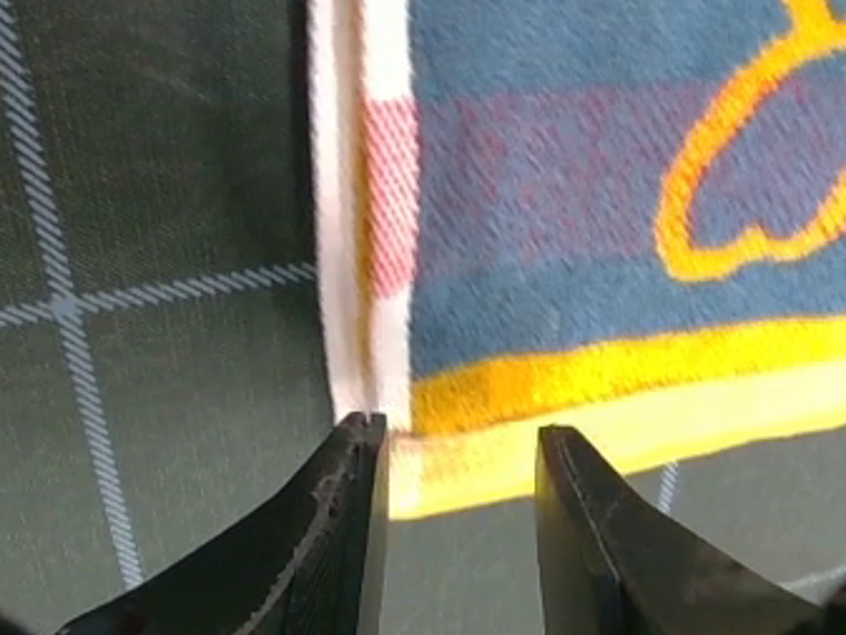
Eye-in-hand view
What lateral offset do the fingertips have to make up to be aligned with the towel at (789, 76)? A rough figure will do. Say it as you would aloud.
right: fifty-one millimetres

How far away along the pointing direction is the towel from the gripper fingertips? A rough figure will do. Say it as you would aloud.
forty-four millimetres

